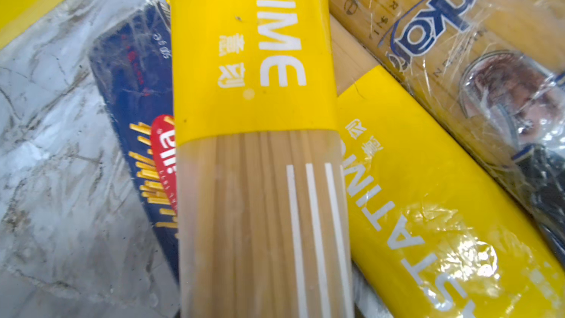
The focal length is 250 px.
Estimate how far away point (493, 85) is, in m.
0.121
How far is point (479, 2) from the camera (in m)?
0.124
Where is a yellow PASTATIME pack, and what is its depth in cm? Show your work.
Pixel: (450, 252)
Edges: (373, 287), (506, 194)
Apparent span = sqrt((506 - 373)^2 + (287 - 194)^2) = 162 px
True span: about 8.2 cm
Distance = focal length * true span / apparent span = 250 * 8.2 / 162 = 12.7 cm
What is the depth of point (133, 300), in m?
0.183
